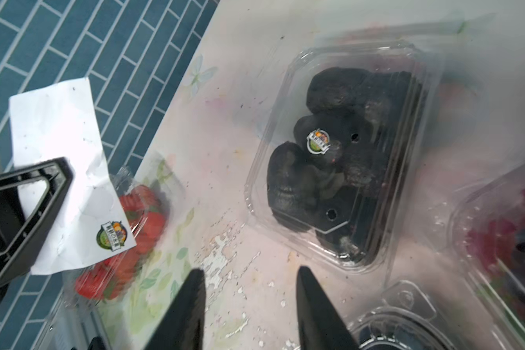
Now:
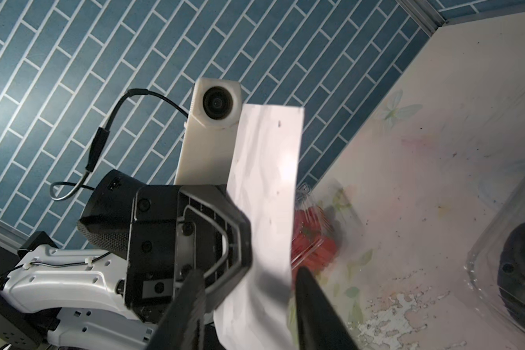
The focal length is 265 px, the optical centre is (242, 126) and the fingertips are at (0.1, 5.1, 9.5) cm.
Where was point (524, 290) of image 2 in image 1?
[278, 199]
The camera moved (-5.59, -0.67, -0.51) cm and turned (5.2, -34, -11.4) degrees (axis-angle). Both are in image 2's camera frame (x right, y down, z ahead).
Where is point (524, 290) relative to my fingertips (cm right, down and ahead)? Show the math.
Same point in image 1: (278, 199)
Lens distortion: small
Without the rotation = (278, 199) rotated by (-5.2, 34, 11.4) degrees = (456, 281)
Disparity in x = 456 − 524 = -68 px
Pixels from centre = 456 − 242 = 214 px
Depth = (focal length × move right − pixels from centre × move ahead) ÷ disparity = (265 × (-5.59) − 214 × (-0.51)) ÷ (-68) = (-1481.35 − (-109.14)) ÷ (-68) = -1372.21 ÷ (-68) = 20.2 cm
Right of the camera ≈ 21.6 cm
Down from the camera ≈ 11.7 cm
From the fingertips = (right, down, depth) − fingertips = (21.6, 11.7, 20.2) − (0.1, 5.1, 9.5) = (21.5, 6.6, 10.7) cm
Between the fingers? no
